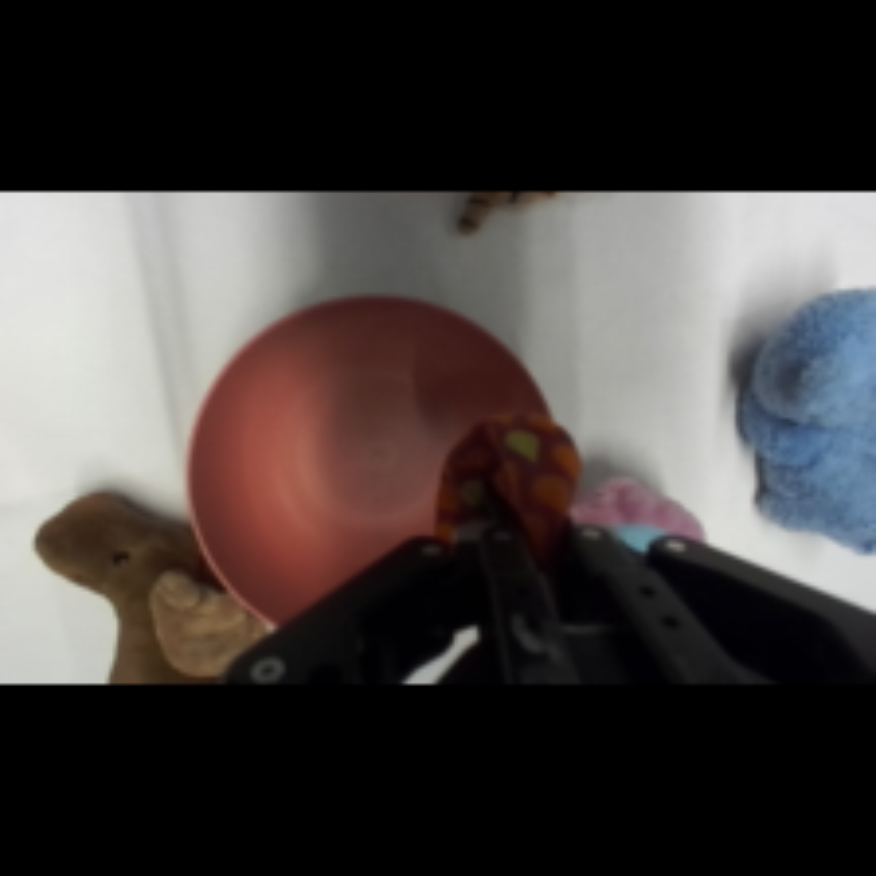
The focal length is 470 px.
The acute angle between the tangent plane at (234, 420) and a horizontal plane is 60°.
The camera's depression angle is 77°.
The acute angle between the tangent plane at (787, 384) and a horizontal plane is 89°.
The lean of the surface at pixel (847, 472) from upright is 70°.
